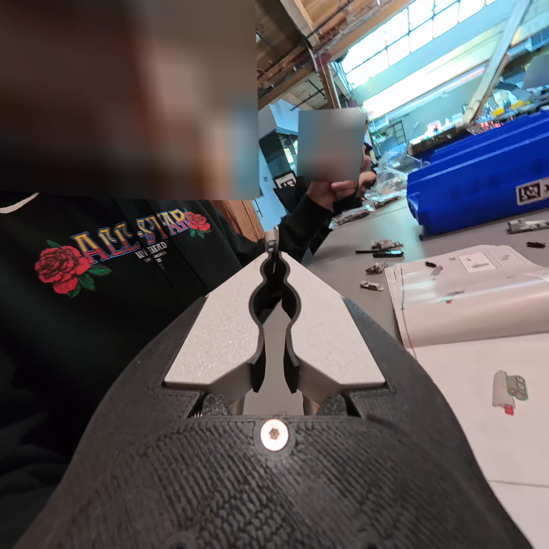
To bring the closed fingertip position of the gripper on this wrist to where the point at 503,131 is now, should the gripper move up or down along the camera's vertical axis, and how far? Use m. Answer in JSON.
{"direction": "up", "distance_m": 0.380}

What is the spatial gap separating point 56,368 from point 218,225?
0.323 m

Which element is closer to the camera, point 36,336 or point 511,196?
point 36,336

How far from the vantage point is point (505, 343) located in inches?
6.60

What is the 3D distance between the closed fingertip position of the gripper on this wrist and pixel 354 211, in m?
0.811

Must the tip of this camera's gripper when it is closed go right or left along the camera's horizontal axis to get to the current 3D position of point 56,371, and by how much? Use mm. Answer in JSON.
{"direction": "left", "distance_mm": 201}

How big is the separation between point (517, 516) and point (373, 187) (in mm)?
1002

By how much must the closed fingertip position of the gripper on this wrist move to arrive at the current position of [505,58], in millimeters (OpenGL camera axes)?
(866, 797, -711)

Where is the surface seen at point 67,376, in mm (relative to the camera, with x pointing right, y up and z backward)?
(-196, -96, -217)

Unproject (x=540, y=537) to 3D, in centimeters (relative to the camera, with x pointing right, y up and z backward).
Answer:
(10.5, -10.4, -9.1)

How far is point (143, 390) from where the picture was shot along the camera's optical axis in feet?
0.202

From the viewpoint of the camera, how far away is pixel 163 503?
0.133 ft

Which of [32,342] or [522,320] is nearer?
[522,320]

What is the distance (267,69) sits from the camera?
4277 mm

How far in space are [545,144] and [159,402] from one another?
1.651 feet

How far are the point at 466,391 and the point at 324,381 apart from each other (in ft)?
0.484

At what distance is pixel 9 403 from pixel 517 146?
2.074 ft

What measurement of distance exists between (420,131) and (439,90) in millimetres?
907

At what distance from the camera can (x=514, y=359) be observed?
0.155 meters

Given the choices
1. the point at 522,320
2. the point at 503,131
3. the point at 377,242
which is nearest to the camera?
the point at 522,320

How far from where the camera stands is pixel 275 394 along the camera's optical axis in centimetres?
21.7

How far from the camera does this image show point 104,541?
37 mm

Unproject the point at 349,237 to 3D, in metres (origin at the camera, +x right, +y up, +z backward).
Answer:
(0.208, 0.103, -0.637)

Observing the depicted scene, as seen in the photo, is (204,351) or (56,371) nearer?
(204,351)

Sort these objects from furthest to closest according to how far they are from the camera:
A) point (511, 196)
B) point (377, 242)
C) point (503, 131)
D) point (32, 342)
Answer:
point (503, 131), point (377, 242), point (511, 196), point (32, 342)

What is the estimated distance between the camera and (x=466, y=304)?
0.193m

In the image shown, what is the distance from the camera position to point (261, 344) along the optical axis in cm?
7.5
